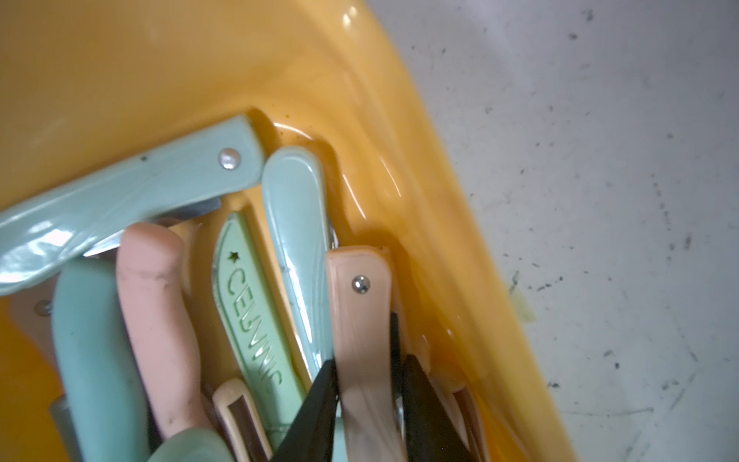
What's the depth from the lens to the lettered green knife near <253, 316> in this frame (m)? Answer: 0.099
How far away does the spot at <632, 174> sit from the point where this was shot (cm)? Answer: 9.6
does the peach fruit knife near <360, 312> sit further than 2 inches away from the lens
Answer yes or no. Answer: yes
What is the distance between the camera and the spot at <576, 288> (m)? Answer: 0.104
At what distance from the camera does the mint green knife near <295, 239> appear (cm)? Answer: 9.0
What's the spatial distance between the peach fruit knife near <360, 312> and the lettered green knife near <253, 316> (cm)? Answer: 4.4
